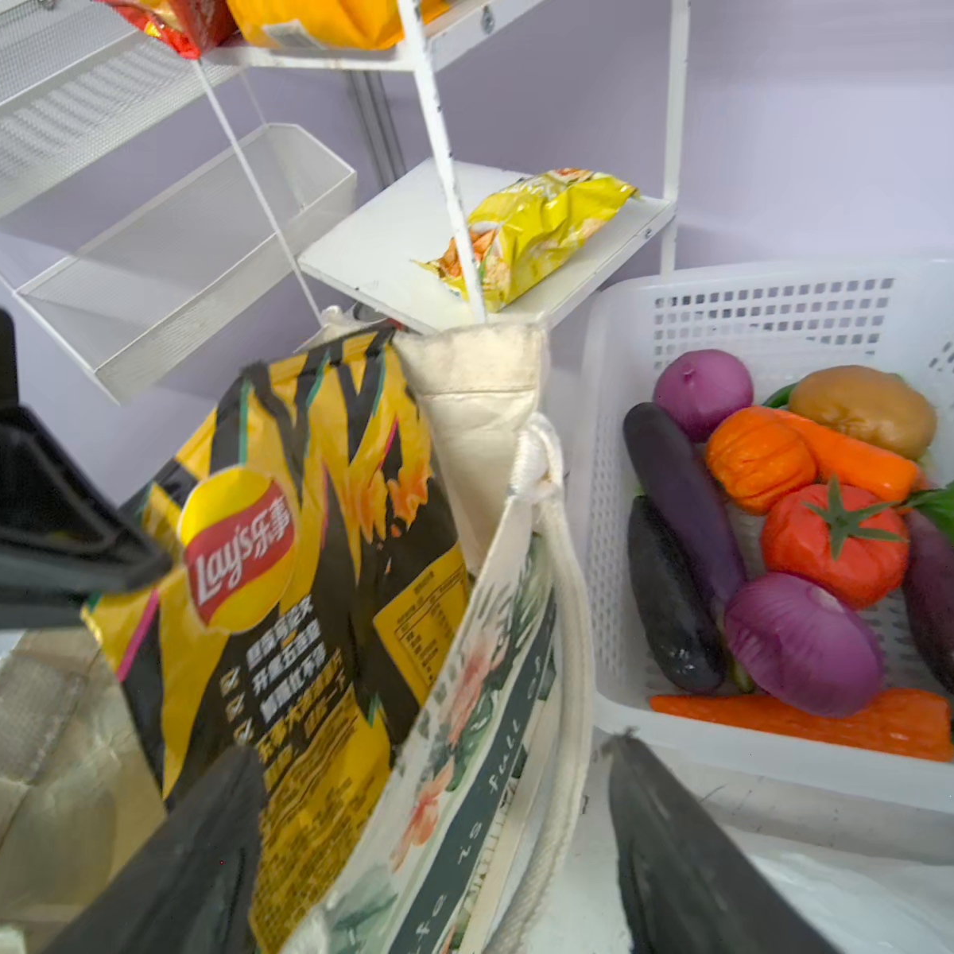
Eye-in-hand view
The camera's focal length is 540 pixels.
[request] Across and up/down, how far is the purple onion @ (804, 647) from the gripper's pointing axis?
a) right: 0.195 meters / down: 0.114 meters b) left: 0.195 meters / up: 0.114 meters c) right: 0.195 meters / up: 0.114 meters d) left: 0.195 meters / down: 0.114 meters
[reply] a)
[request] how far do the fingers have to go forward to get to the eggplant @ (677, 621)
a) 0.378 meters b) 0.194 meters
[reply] b)
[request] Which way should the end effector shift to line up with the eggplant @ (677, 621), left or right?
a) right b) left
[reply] a)
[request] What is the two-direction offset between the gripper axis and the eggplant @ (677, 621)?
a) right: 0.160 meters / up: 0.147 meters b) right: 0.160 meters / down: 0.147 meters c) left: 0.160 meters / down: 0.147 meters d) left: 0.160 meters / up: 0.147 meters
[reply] b)
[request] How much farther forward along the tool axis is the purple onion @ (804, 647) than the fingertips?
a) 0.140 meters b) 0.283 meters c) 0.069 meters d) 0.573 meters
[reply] a)
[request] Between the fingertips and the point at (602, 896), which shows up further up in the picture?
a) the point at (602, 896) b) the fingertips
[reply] b)
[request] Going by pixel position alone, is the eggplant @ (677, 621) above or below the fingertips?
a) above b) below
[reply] a)
